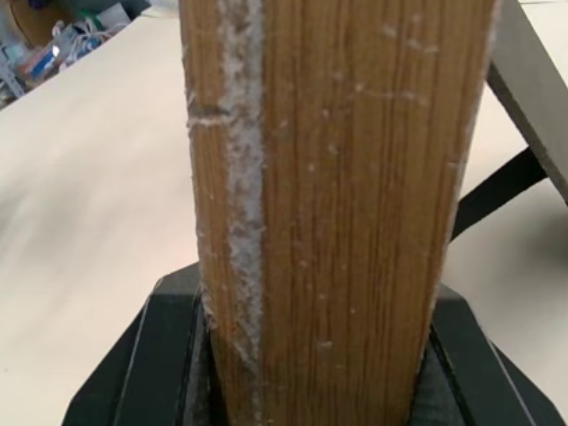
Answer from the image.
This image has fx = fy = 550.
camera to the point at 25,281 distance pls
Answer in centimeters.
It's roughly 27.8 centimeters from the lens.
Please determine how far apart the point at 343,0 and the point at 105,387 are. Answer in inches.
Roughly 1.9 inches.
